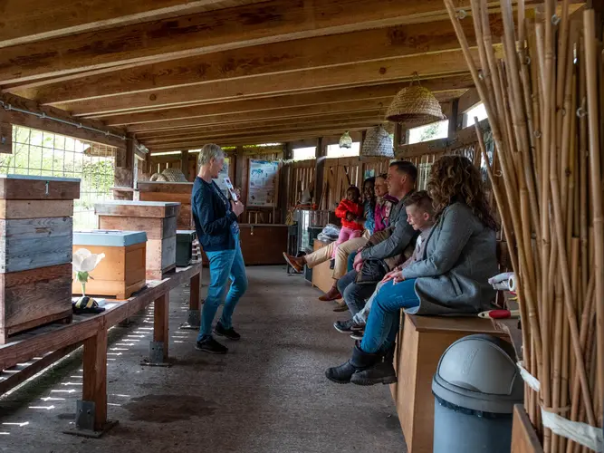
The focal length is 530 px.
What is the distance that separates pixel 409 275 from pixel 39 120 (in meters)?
4.51

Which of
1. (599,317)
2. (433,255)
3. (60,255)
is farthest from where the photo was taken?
(433,255)

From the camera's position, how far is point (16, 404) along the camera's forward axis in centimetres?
336

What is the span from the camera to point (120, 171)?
8085mm

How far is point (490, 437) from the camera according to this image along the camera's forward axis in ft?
6.84

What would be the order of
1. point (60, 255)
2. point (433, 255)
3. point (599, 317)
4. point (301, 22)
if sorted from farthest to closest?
point (301, 22) > point (433, 255) > point (60, 255) > point (599, 317)

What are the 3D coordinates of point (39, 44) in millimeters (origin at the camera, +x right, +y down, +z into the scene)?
(-2133, -1475, 4344)

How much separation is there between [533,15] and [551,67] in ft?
0.63

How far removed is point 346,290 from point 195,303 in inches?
65.9

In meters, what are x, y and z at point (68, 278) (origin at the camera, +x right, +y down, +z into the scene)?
(-1.10, 0.25, 2.52)

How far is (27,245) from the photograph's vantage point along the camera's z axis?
227 cm

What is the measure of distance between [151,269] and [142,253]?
0.49m

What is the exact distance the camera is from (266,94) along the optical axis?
20.3 ft

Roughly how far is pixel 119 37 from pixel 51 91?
2.03 metres

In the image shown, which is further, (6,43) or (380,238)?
(380,238)

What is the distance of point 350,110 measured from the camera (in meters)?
7.59

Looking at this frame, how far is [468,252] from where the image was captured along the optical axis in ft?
9.84

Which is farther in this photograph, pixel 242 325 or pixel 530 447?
pixel 242 325

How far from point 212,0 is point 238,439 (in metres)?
2.54

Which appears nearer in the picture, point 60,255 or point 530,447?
point 530,447

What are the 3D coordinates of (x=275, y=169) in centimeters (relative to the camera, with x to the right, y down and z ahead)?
(-59, -128, 1196)

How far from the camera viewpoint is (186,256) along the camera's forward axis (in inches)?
187

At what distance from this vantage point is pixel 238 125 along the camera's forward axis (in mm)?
9050
